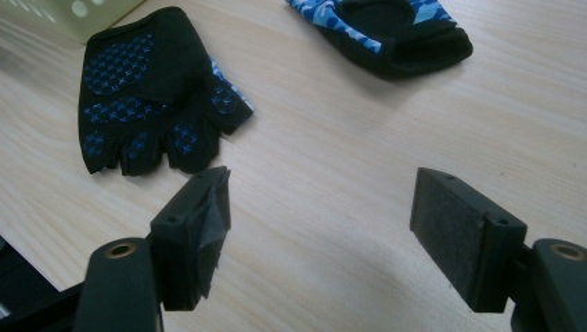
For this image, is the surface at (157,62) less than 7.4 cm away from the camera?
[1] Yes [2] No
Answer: [2] No
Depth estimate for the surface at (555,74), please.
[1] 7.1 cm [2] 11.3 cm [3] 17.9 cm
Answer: [3] 17.9 cm
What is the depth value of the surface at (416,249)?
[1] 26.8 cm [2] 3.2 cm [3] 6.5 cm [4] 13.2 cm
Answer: [4] 13.2 cm
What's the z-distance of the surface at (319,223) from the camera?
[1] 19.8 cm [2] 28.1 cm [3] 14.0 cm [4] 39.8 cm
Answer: [3] 14.0 cm
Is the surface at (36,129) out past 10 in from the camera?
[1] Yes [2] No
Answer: [2] No
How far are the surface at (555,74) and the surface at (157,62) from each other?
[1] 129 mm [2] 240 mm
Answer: [2] 240 mm
